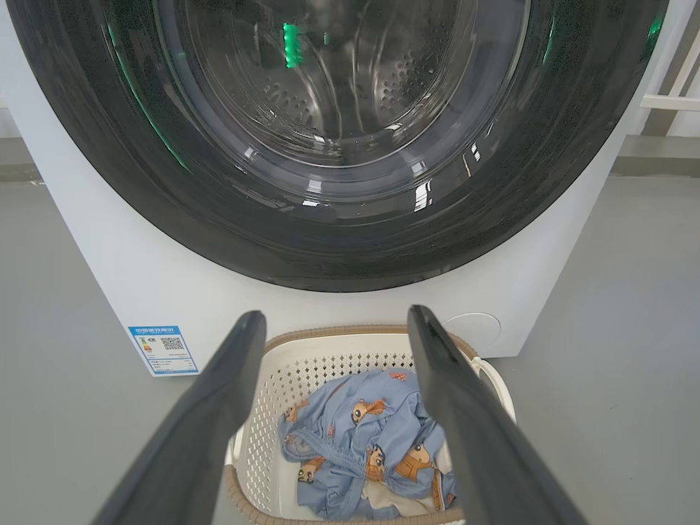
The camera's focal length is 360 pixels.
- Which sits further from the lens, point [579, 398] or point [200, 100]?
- Point [579, 398].
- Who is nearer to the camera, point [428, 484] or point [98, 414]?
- Point [428, 484].
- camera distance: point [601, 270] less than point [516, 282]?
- No.
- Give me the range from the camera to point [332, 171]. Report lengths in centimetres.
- About 38.7 cm.
